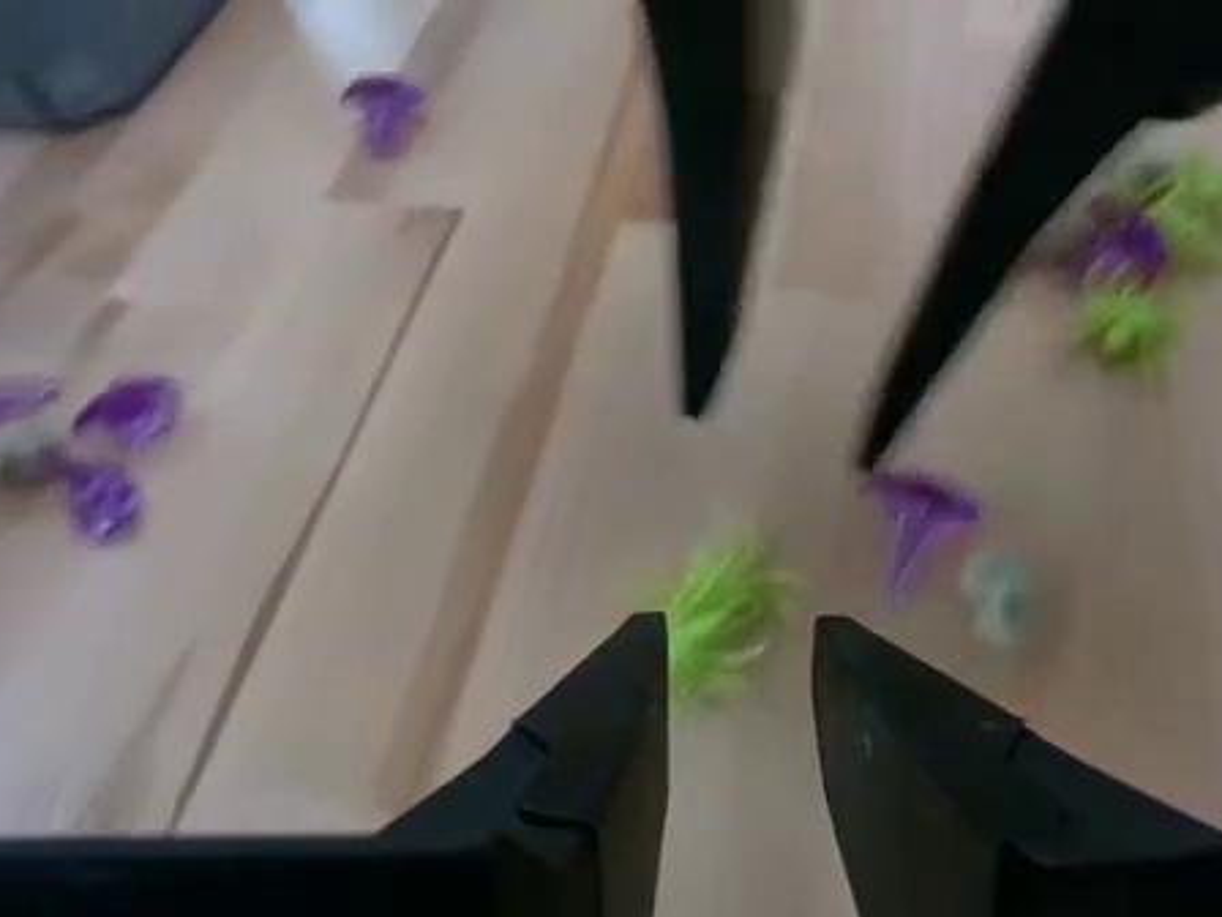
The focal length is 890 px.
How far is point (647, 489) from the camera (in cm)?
18.7
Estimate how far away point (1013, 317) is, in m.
0.206
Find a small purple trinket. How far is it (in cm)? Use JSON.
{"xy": [385, 99], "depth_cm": 26.3}
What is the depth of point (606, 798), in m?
0.062
